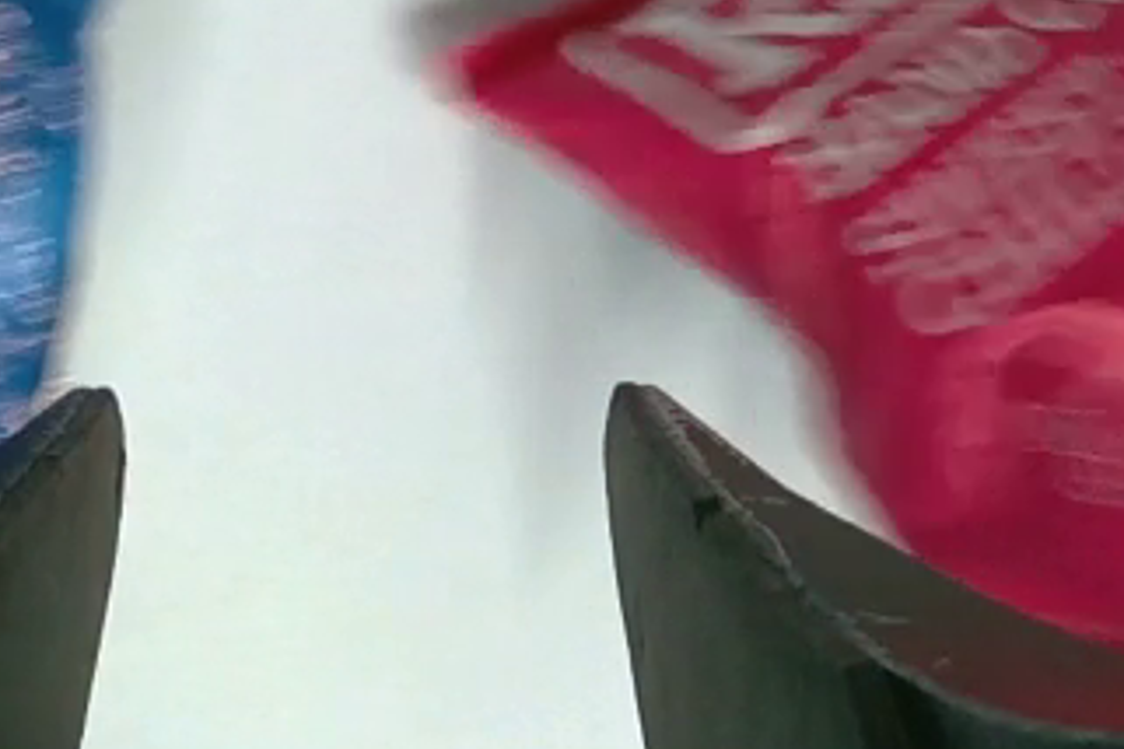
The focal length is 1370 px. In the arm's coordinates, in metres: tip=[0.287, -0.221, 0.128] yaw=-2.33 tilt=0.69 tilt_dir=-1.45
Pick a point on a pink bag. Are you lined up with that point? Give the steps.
Pink bag: pixel (1069, 134)
Going straight down, the gripper lands at: (90, 167)
Offset right in the image ≈ 0.183 m
Offset up in the image ≈ -0.007 m (measured in the arm's xy plane; from this camera angle, the point appears above the landing spot)
Image right, in the arm's axes = (cos(yaw), sin(yaw)) = (cos(-2.33), sin(-2.33)) = (-0.688, -0.725)
Image up, in the arm's axes = (-sin(yaw), cos(yaw)) = (0.725, -0.688)
Move = offset right · image right + offset up · image up = 0.183 · (-0.688, -0.725) + (-0.007) · (0.725, -0.688) = (-0.131, -0.128) m
Goal = tip + move = (0.287, -0.221) + (-0.131, -0.128) = (0.156, -0.349) m
Length of the move = √((-0.131)² + (-0.128)²) = 0.183 m
Lined up (within 0.02 m)? 0.183 ≥ 0.02, so no
